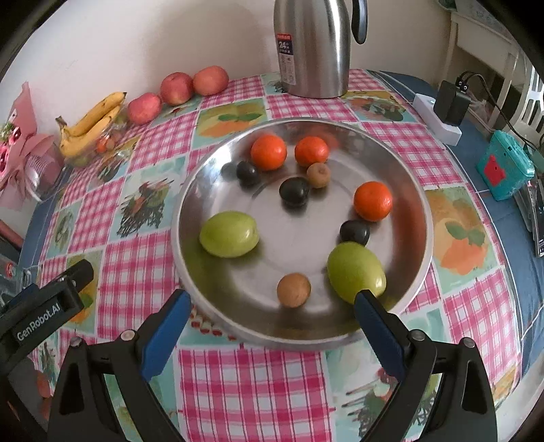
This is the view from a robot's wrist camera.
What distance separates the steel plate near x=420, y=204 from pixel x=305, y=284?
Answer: About 5.0 inches.
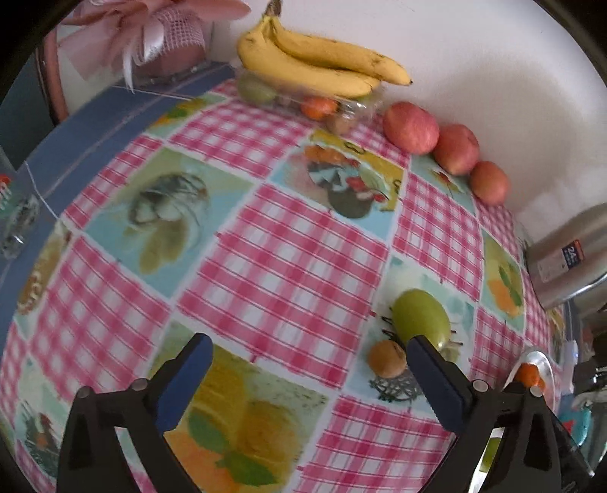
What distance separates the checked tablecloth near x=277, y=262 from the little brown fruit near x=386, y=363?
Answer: About 4.0 inches.
